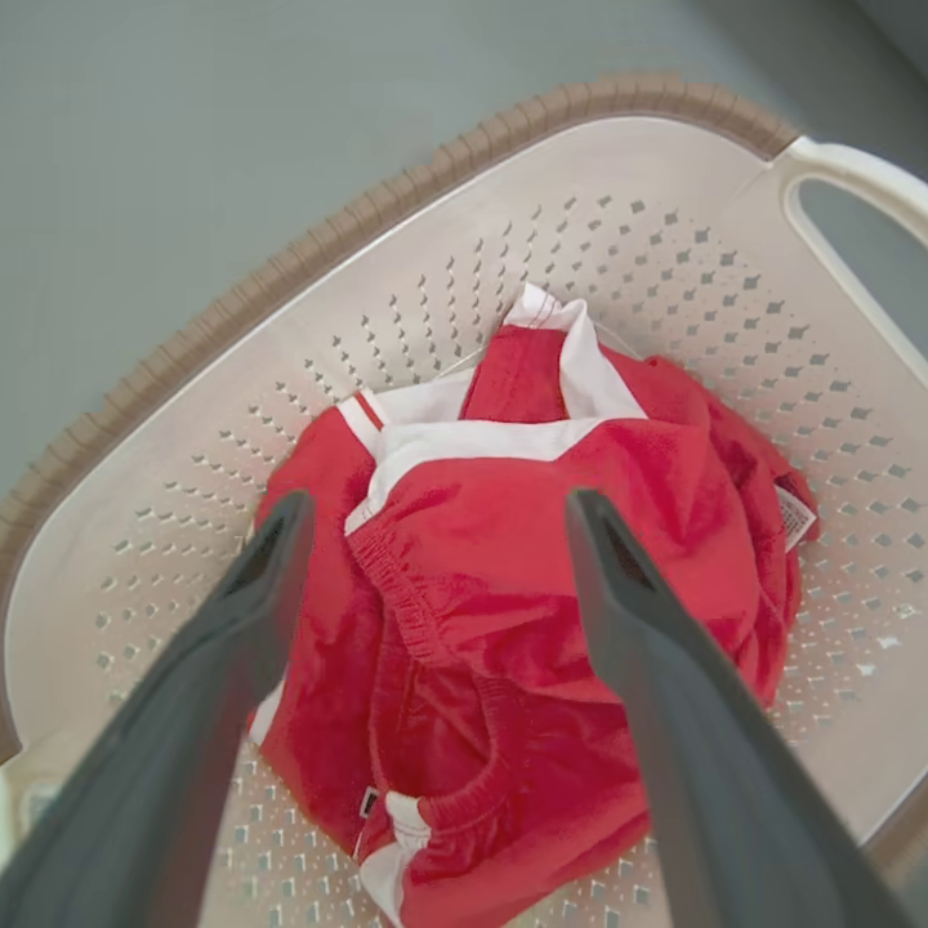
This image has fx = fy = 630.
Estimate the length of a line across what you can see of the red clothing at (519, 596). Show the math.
True size: about 21.4 cm
Edge pixels: (284, 779), (744, 423)
Size in pixels = sqrt((744 - 284)^2 + (779 - 423)^2) = 582 px
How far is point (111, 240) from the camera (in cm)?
30.1
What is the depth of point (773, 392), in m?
0.227
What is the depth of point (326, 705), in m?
0.219
